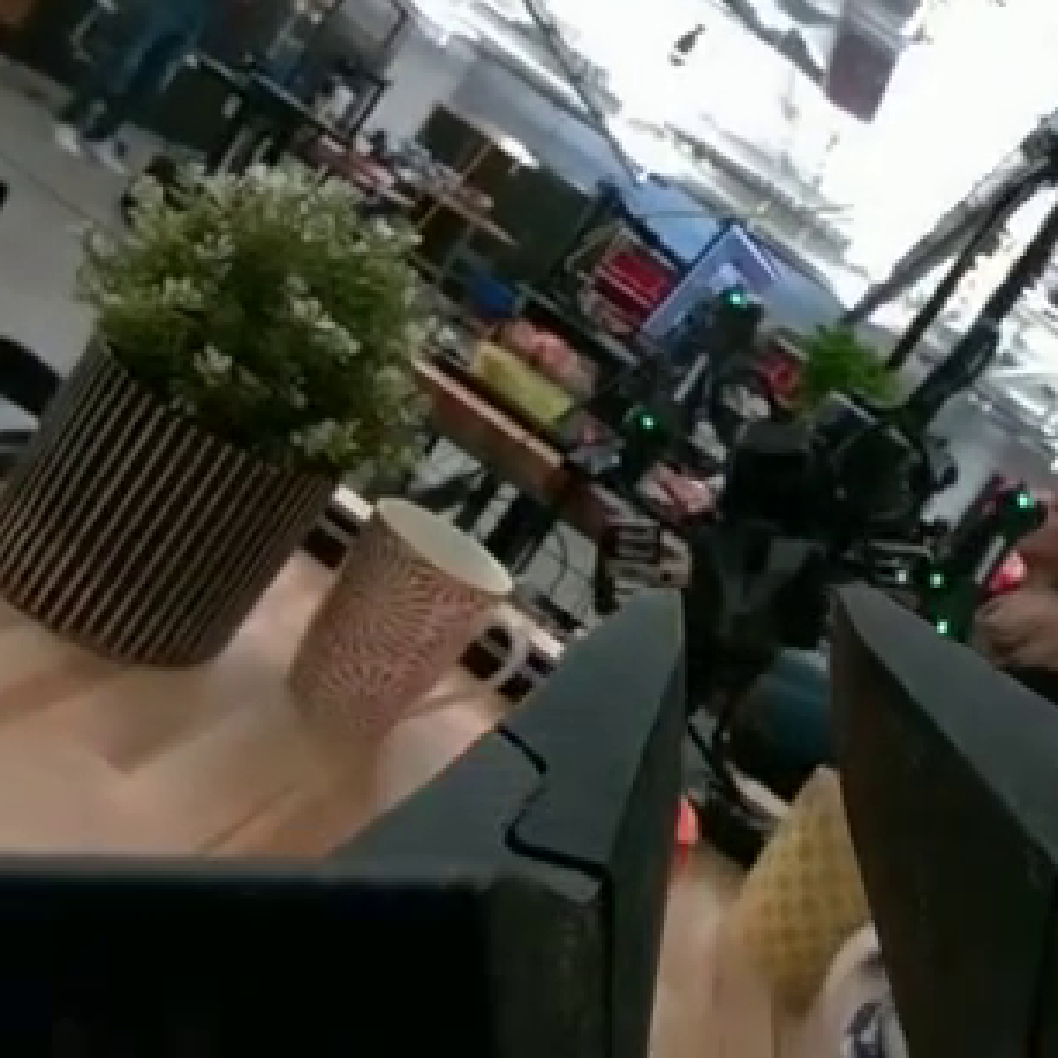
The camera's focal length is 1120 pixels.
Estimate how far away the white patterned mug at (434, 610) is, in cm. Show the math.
Actual size: about 11.6 cm
Endpoints: (369, 732), (472, 540)
Size in the image = sqrt((472 - 369)^2 + (732 - 540)^2) = 218 px
Depth = focal length * actual size / size in the image = 1120 * 11.6 / 218 = 59.6 cm
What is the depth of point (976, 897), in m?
0.07
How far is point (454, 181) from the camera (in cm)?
528.6
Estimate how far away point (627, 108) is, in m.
5.29
